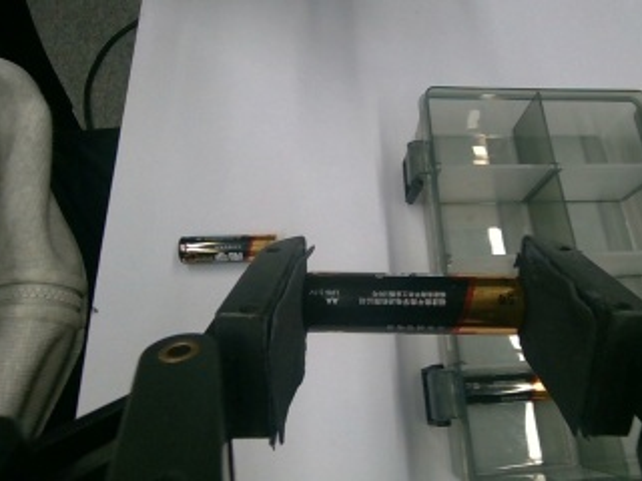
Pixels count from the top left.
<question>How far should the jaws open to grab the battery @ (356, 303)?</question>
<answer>About 1.1 cm.</answer>
